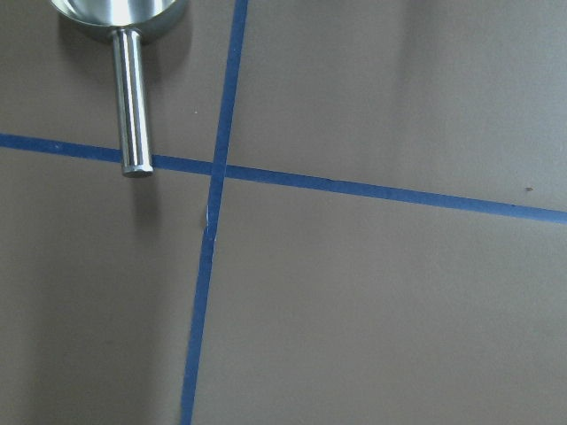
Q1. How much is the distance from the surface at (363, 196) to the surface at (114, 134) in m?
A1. 0.20 m

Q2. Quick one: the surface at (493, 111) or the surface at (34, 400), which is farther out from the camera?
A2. the surface at (493, 111)

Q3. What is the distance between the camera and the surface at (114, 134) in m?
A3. 0.30 m

